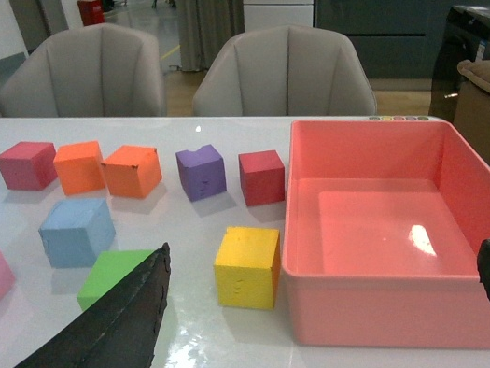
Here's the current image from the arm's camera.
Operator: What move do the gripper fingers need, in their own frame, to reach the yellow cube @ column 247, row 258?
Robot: left: 4.0 cm; down: 19.9 cm; forward: 20.7 cm
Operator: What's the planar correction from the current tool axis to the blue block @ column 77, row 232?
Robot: left: 24.4 cm; down: 21.1 cm
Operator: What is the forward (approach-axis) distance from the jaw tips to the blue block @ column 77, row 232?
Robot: 26.0 cm
